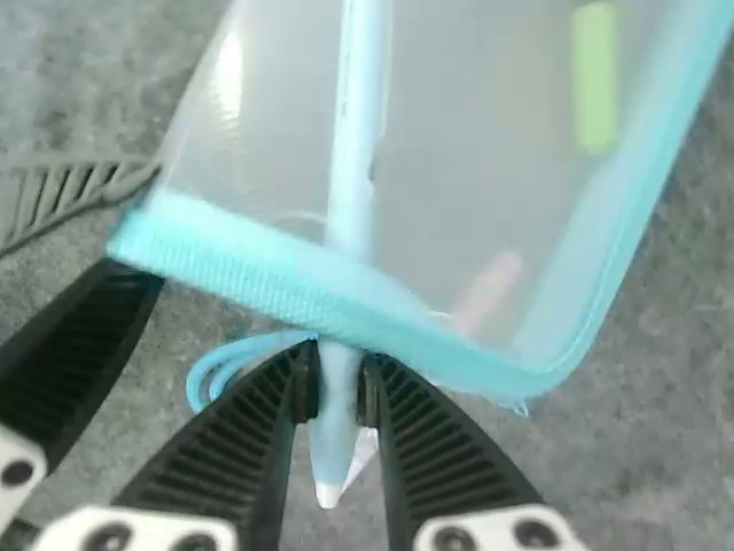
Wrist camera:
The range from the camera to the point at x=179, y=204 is 0.137 m.
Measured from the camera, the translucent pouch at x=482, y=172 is 0.193 m away.
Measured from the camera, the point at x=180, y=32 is 0.185 m away.
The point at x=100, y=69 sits 0.188 m from the camera.
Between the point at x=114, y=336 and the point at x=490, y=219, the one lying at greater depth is the point at x=490, y=219.
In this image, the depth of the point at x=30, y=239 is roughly 0.125 m.
